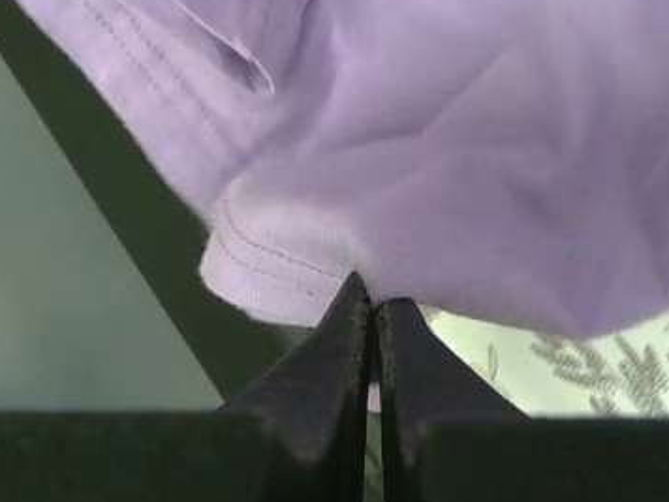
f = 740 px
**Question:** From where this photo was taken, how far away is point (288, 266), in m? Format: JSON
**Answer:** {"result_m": 0.16}

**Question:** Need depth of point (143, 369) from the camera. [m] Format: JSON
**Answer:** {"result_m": 0.36}

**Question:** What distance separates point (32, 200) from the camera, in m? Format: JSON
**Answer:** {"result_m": 0.37}

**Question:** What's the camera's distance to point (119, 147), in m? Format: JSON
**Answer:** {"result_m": 0.30}

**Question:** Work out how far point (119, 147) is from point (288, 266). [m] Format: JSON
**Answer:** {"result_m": 0.17}

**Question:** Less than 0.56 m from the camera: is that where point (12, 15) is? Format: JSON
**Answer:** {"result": true}

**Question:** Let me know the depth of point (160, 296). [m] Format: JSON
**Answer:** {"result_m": 0.32}

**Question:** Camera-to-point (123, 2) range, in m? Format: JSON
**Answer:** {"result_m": 0.19}

